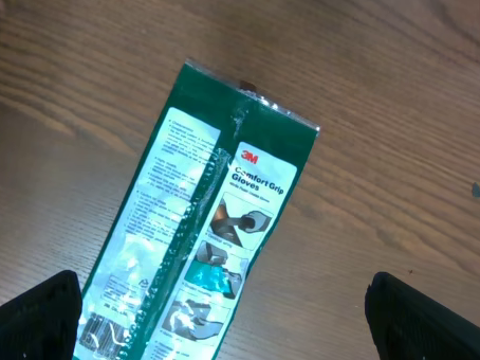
Operator: Advance the TCP 0.32 m along its approach direction: would it remain short of the package at x=224, y=158?
Robot: No
